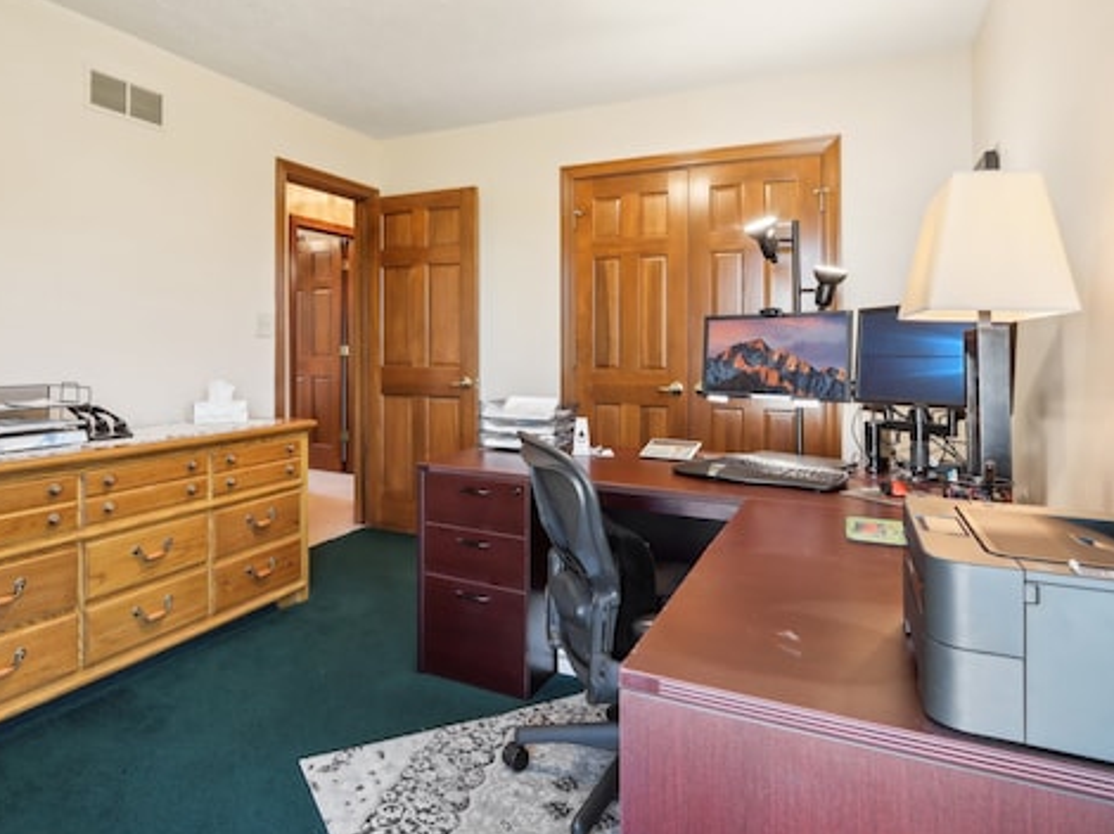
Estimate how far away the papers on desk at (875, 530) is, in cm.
154.5
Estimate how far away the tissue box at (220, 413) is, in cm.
321.1
